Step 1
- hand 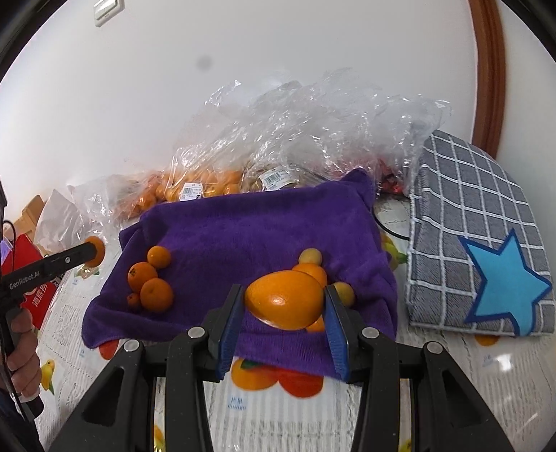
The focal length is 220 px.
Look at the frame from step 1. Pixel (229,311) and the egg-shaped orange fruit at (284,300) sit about 0.027m from each other.
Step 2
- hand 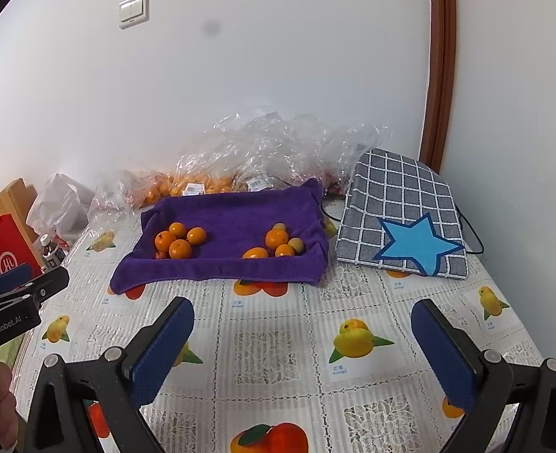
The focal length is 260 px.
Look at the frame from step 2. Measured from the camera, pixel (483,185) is 0.455m away.
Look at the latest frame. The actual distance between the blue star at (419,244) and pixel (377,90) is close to 0.432m.
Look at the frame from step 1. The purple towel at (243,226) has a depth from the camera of 0.315m.
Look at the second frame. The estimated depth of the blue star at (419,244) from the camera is 0.399m.
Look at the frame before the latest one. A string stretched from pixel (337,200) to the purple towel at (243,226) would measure 0.137m.
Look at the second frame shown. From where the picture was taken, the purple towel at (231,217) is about 0.531m away.
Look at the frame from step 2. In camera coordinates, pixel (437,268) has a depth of 0.353m.
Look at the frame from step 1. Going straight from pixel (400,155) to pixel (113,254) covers 0.493m.
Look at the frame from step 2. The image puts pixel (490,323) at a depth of 0.269m.
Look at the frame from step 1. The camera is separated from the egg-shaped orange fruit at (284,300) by 0.102m.
